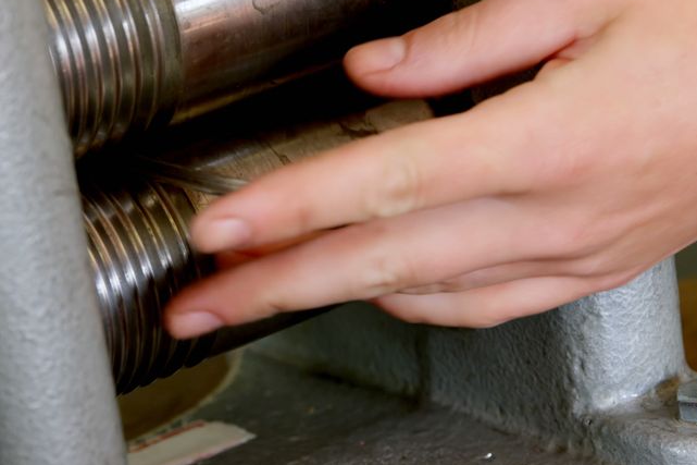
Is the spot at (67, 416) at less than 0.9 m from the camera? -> yes
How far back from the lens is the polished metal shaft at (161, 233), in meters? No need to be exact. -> 0.48 m
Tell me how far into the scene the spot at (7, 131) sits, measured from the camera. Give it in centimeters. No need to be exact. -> 38 cm
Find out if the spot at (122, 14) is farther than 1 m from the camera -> no
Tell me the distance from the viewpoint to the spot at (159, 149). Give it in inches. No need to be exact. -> 20 in
